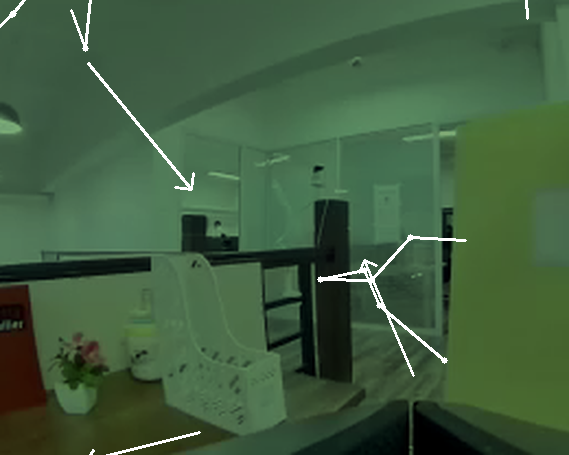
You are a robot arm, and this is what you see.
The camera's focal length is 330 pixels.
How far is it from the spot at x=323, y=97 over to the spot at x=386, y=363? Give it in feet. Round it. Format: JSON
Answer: {"estimate_ft": 10}
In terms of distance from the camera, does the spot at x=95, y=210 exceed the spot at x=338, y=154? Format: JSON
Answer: {"estimate": true}
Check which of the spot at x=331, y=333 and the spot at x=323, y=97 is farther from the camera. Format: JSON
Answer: {"estimate": "spot at x=323, y=97"}
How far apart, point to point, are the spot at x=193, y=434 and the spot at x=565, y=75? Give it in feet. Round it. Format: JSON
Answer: {"estimate_ft": 6}
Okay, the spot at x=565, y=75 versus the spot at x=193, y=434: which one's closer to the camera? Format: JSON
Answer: {"estimate": "spot at x=193, y=434"}
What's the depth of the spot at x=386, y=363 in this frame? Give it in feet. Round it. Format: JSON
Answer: {"estimate_ft": 8}
